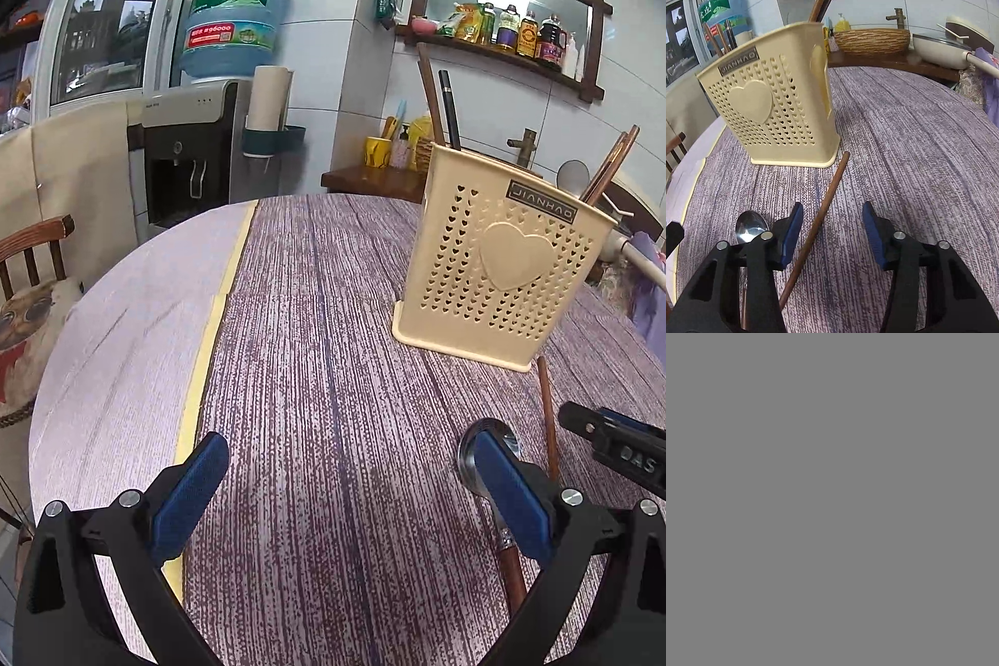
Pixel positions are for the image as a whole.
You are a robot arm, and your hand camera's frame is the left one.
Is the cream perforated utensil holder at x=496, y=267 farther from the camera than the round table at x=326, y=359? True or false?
false
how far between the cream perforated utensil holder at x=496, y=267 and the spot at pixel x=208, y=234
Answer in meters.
About 0.341 meters apart.
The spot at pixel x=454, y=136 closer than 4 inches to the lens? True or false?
false
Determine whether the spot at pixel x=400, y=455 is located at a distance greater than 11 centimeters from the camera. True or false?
true
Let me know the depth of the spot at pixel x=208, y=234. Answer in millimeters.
374 millimeters, roughly.
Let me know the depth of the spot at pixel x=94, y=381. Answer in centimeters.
Estimated at 18.1 centimeters.
